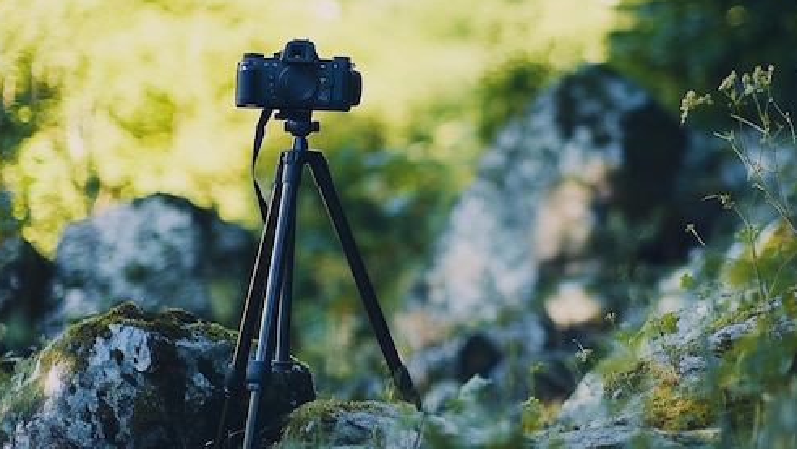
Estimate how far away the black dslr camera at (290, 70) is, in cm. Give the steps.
Opposite edges: (235, 73), (361, 77)
Physical size ≈ 34.9 cm
Apparent size = √((361 - 235)² + (77 - 73)²) = 126 px
Focal length ≈ 1070 px
Distance = focal length · physical size / apparent size = 1070 · 34.9 / 126 = 296.4 cm
